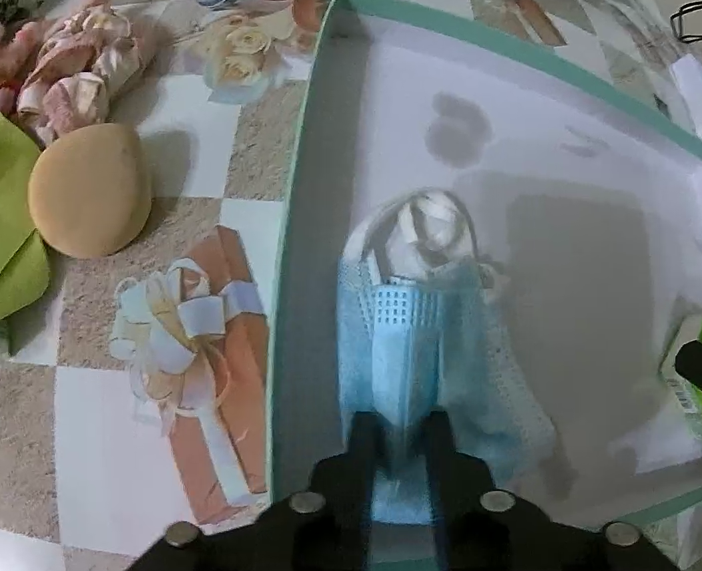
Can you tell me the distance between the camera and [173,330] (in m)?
0.13

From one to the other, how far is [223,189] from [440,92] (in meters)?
0.11

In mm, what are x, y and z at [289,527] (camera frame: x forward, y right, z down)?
(64, -12, 43)

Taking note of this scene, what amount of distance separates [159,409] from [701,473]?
286mm

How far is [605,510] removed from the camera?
14.2 centimetres

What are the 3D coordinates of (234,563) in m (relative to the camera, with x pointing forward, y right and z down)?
(0.060, -0.023, 0.049)

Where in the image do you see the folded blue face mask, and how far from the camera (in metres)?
[418, 342], 0.110 metres

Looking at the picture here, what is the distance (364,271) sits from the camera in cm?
14.1

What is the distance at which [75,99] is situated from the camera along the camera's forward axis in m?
0.12

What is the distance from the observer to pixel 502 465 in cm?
12.0

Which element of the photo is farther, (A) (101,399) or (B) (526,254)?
(B) (526,254)

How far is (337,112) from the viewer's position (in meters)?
0.17

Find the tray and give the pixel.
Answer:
[291,235]

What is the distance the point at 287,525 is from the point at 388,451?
0.163 ft

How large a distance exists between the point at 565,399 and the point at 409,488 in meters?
0.09

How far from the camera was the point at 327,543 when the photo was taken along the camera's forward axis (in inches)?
2.55

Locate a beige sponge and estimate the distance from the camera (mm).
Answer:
[88, 192], 116 mm

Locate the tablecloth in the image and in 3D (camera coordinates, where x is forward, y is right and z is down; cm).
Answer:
[85, 429], at (11.6, -9.6, 4.8)

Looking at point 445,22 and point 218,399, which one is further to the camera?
point 445,22

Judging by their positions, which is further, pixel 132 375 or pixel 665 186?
pixel 665 186

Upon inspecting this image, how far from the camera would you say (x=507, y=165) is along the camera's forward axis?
178 millimetres
